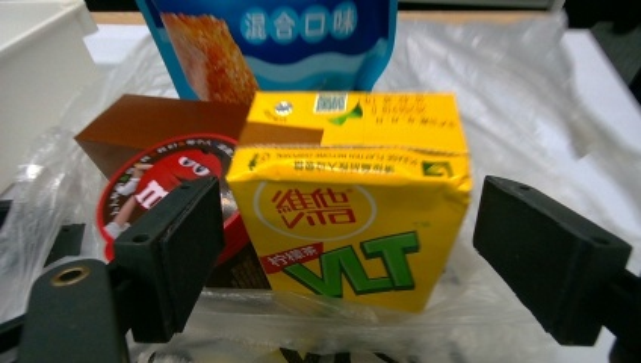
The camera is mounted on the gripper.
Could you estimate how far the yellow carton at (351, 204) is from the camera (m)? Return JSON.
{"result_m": 0.091}
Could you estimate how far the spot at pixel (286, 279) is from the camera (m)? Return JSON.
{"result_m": 0.127}
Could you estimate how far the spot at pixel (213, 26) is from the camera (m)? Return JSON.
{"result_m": 0.170}
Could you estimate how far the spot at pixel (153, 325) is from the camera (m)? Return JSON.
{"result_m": 0.068}
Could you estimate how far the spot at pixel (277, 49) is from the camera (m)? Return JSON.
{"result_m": 0.170}
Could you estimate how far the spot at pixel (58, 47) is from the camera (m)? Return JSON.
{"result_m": 0.265}
